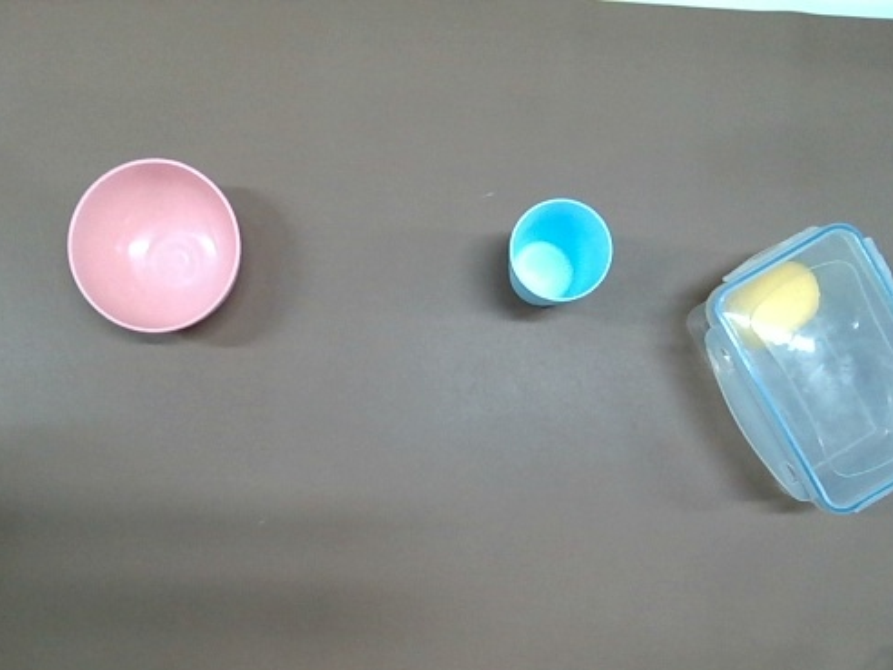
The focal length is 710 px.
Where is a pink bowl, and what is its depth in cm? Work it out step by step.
Position in the image: (153, 246)
Edge pixels: (93, 184), (214, 306)
Size in pixels = √((214 - 93)² + (306 - 184)²) = 172 px
True size ≈ 12.8 cm
Distance from the camera = focal length × true size / size in pixels = 710 × 12.8 / 172 = 52.8 cm
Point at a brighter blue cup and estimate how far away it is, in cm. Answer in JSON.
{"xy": [559, 244], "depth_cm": 58.3}
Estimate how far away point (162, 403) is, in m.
0.595
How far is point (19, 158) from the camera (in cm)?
58.8
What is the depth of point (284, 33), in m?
0.589
